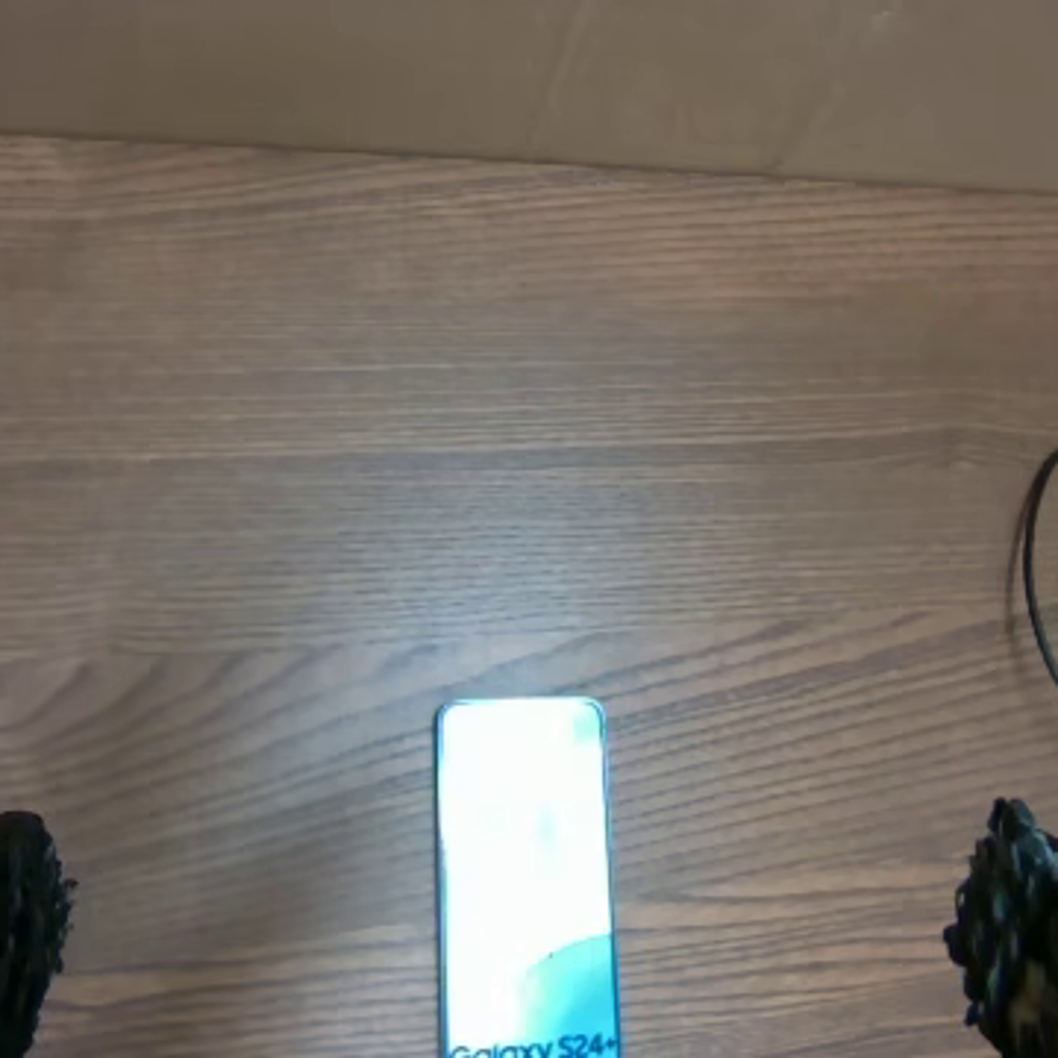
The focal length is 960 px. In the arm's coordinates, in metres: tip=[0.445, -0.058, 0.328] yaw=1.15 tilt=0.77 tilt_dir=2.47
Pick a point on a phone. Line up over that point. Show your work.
Phone: pixel (521, 777)
Where the gripper would land: (337, 824)
Error right in the picture ≈ 0.078 m
Error up in the picture ≈ 0.021 m
Picture right, in the arm's axes = (cos(yaw), sin(yaw)) = (cos(1.15), sin(1.15)) = (0.408, 0.913)
Picture up, in the arm's axes = (-sin(yaw), cos(yaw)) = (-0.913, 0.408)
Move = error right × picture right + error up × picture up = 0.078 × (0.408, 0.913) + 0.021 × (-0.913, 0.408) = (0.013, 0.080) m
Target = tip + move = (0.445, -0.058) + (0.013, 0.080) = (0.458, 0.022) m
Distance to move = √(0.013² + 0.080²) = 0.081 m
Lined up before moving (within 0.02 m)? 0.081 ≥ 0.02, so no
